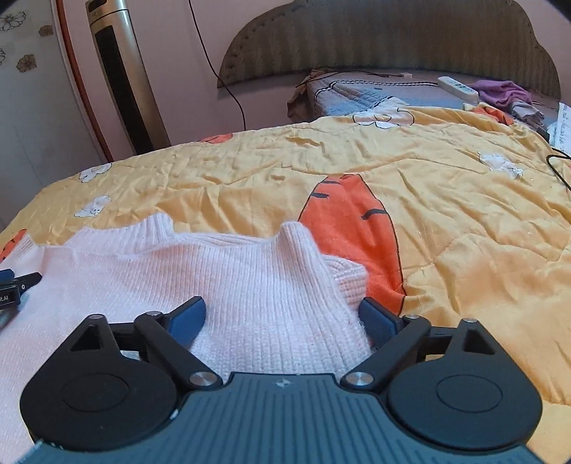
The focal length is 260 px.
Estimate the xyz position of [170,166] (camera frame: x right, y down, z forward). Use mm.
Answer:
(-169, -111, 371)

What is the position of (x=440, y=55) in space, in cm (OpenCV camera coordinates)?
(73.9, -84.9, 84.4)

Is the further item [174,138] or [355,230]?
[174,138]

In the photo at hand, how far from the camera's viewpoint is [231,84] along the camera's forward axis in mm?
1004

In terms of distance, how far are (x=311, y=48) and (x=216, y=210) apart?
1.020m

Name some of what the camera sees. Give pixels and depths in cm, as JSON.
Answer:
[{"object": "crumpled yellow quilt", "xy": [250, 178], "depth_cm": 29.3}]

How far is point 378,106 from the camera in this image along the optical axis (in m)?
0.464

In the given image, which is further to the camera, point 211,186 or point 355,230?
point 211,186

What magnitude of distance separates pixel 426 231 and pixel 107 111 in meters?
1.501

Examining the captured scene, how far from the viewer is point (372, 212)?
205 millimetres

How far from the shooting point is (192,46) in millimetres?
885

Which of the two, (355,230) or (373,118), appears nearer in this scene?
(355,230)

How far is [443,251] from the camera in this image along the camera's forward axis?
16.8cm

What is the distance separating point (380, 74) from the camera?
2.758 ft

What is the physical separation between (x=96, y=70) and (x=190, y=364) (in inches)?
59.75

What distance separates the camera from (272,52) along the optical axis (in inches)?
35.89

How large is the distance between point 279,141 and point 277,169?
94mm

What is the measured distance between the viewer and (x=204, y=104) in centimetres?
106.7
